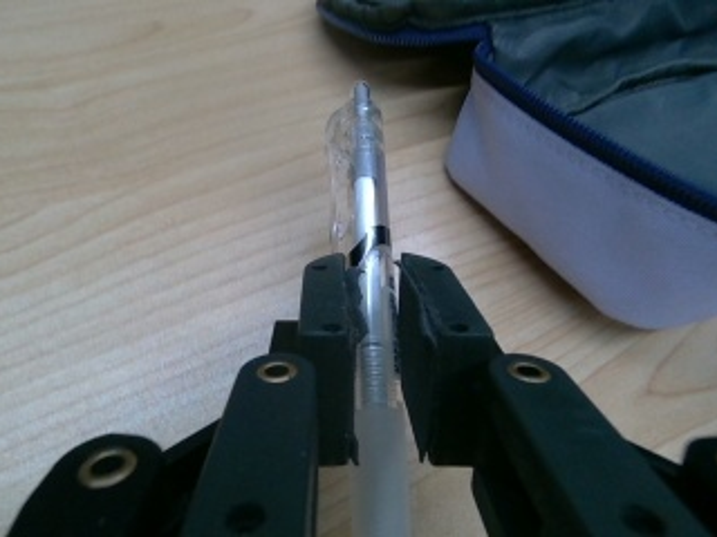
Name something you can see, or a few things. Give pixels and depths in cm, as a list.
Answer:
- case (635, 168): 12.2 cm
- pen (366, 224): 11.2 cm

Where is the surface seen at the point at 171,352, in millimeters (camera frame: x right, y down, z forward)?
(-50, 22, 126)

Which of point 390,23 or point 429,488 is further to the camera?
point 390,23

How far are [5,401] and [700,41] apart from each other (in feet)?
1.002

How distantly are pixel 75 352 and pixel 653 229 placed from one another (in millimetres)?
149

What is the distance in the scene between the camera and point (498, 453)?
0.072 metres

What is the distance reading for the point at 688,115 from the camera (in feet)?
0.672

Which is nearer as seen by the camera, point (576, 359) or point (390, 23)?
point (576, 359)

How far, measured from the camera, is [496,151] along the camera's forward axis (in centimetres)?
15.5

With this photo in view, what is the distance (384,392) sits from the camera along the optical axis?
91mm

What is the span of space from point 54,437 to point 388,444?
81 mm

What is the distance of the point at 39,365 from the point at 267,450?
96 millimetres

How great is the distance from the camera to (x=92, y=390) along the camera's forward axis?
118 mm

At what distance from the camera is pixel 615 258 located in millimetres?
133

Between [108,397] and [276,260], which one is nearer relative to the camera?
[108,397]

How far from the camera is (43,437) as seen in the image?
4.32 inches

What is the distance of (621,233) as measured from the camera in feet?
0.424

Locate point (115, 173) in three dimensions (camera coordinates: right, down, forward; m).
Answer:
(-0.082, -0.032, 0.159)
